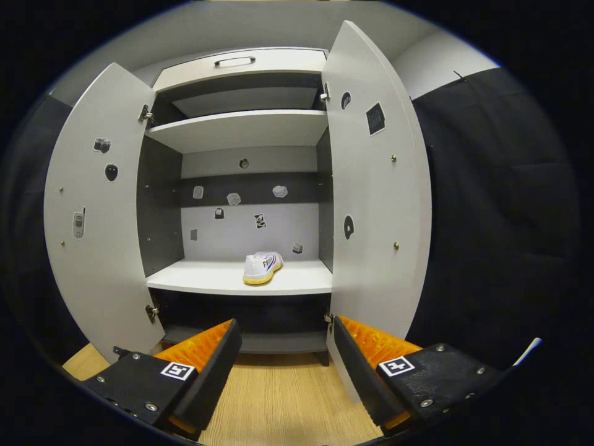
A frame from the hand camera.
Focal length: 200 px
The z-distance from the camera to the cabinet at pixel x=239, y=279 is 47.7 cm.
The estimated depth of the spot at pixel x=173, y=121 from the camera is 48.7 cm.
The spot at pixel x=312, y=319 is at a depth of 56.6 cm.
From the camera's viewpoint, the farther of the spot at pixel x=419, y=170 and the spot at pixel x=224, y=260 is the spot at pixel x=224, y=260.
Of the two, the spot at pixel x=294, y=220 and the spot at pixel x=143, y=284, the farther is the spot at pixel x=294, y=220.
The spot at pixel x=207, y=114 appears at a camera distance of 59.6 cm.
